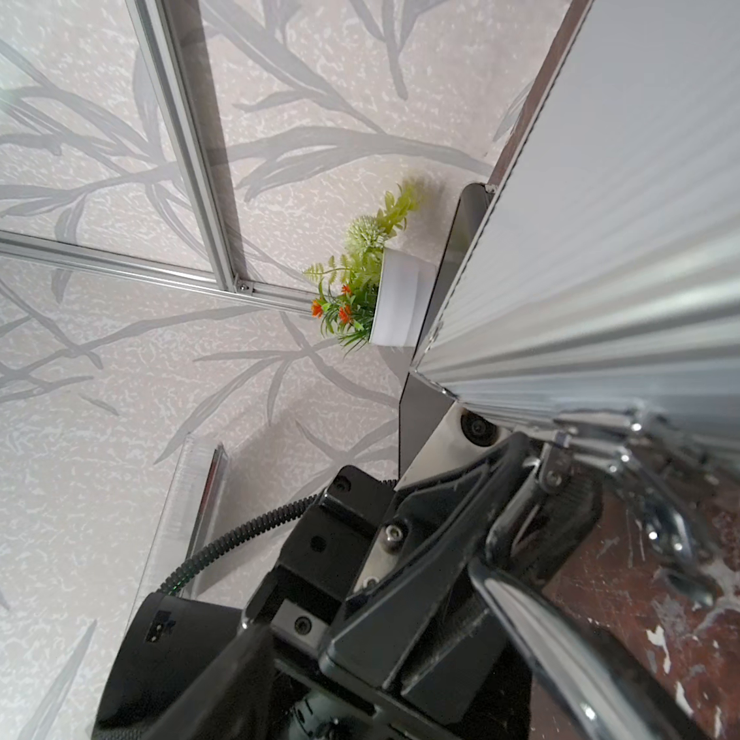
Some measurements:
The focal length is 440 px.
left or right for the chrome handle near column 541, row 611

Right

